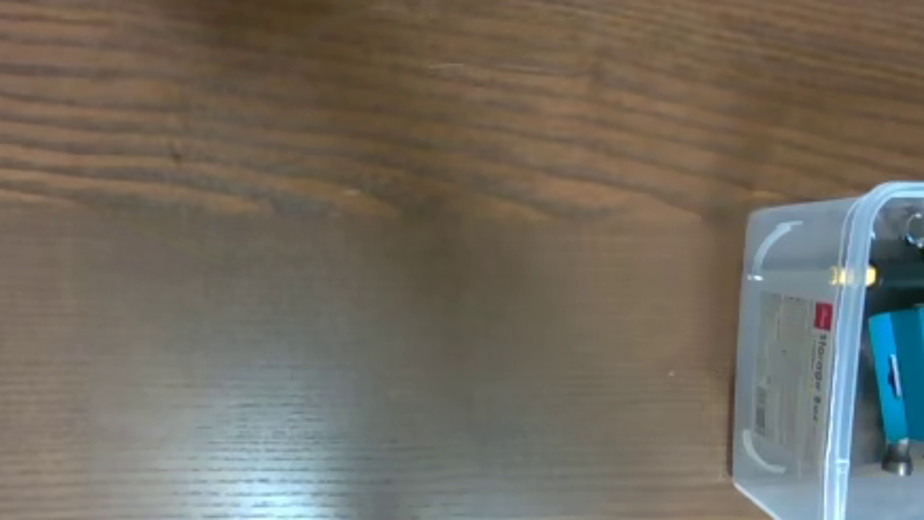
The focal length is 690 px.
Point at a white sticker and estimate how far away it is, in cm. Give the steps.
Position in the image: (786, 397)
Opposite edges: (788, 447), (796, 297)
Apparent size = √((796 - 788)² + (447 - 297)²) = 150 px
Actual size ≈ 7.7 cm
Distance from the camera = focal length × actual size / apparent size = 690 × 7.7 / 150 = 35.4 cm
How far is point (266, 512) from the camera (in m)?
0.335
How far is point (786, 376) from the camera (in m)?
0.347
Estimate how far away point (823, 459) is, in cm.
30.8
